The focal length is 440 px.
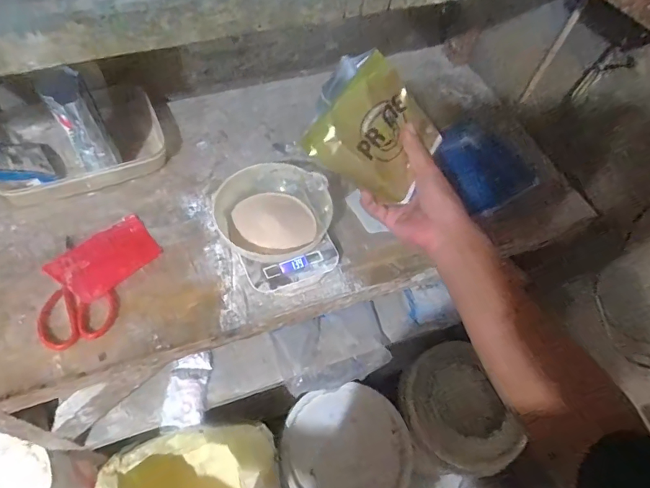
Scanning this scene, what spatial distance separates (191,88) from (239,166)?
0.209m

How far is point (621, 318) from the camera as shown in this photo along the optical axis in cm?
81.6

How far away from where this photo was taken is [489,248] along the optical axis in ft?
1.563

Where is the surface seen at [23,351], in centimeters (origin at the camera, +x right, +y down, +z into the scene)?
(-40.3, 14.3, 57.1)

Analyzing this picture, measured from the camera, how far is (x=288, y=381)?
35.93 inches

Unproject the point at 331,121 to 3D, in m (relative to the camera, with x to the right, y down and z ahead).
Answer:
(0.006, -0.129, 0.465)

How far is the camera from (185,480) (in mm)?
1129

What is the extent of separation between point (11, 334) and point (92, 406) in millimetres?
190

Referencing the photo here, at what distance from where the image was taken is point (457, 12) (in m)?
0.913

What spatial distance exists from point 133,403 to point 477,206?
770 mm

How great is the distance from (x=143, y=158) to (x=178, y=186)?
0.074 metres

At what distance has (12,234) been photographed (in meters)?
0.674

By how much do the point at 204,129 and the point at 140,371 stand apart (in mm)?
444

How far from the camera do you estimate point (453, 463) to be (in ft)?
3.510

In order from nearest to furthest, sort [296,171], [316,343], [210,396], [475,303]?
[475,303] → [296,171] → [210,396] → [316,343]

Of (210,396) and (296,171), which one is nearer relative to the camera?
(296,171)

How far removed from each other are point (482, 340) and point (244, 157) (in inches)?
21.02

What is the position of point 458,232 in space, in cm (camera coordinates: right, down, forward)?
(14.5, -1.2, 49.0)

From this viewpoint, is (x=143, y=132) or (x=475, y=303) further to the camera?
(x=143, y=132)

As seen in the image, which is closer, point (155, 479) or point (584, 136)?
point (584, 136)

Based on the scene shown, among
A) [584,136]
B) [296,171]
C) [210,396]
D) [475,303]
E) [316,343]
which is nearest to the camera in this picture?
[475,303]

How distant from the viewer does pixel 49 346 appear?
0.579 m

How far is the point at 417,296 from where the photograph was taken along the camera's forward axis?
98.3cm
